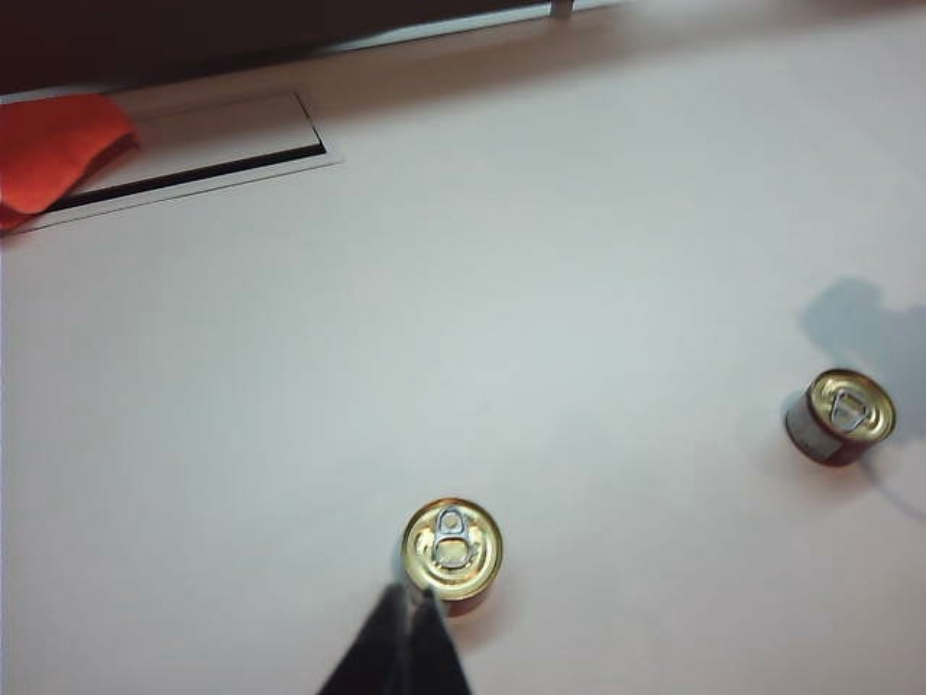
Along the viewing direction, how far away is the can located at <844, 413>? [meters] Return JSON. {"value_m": 0.425}
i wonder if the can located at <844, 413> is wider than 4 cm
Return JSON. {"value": true}
